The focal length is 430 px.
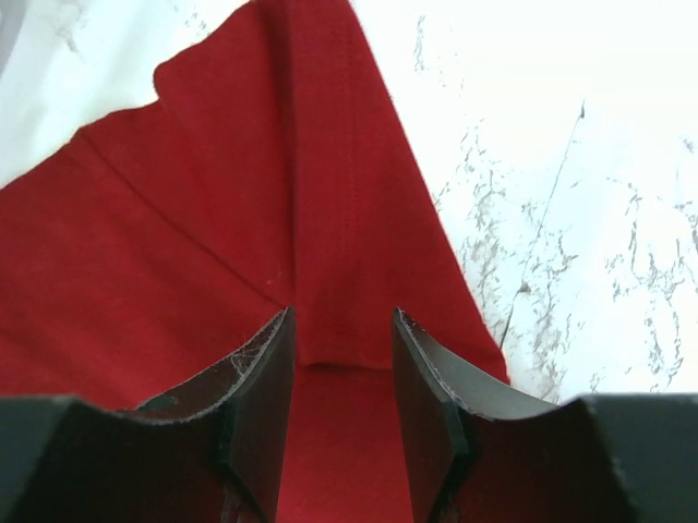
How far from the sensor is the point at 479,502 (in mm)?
60

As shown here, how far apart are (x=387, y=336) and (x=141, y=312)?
0.332 ft

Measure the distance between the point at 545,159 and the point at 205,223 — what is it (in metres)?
0.150

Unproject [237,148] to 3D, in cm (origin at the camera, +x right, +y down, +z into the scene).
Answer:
(-4.5, -4.7, 17.6)

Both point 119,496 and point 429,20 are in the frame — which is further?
point 429,20

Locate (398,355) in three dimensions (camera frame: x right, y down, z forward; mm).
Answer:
(15, 28, 127)

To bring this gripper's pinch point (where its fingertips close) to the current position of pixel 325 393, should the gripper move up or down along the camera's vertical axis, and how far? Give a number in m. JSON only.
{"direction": "down", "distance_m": 0.034}

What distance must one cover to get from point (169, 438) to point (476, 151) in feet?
0.575

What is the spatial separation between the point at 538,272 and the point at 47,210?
21.1 centimetres

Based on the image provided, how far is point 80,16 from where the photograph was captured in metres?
0.185

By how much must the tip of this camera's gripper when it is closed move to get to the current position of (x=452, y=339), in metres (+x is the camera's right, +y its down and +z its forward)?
(0.045, 0.011, 0.027)

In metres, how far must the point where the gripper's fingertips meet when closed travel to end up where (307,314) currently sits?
0.029

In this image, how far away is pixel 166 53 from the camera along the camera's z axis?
0.609ft

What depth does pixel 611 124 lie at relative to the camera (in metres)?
0.189

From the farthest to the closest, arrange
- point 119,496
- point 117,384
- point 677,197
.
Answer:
1. point 677,197
2. point 117,384
3. point 119,496

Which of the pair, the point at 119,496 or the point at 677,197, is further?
the point at 677,197

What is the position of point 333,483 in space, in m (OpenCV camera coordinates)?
(-0.006, 0.090, 0.172)

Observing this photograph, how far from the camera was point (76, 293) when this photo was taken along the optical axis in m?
0.173

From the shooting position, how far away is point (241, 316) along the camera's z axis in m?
0.174

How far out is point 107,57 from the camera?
0.185 m

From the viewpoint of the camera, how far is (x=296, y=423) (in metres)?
0.174

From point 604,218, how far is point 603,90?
58mm

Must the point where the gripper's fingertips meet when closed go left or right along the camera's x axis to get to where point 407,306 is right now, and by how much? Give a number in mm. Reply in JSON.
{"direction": "right", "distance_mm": 27}

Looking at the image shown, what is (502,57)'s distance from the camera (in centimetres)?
18.9

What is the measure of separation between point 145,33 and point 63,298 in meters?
0.119

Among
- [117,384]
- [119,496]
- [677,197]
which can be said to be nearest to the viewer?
[119,496]

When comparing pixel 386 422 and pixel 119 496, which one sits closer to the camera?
pixel 119 496
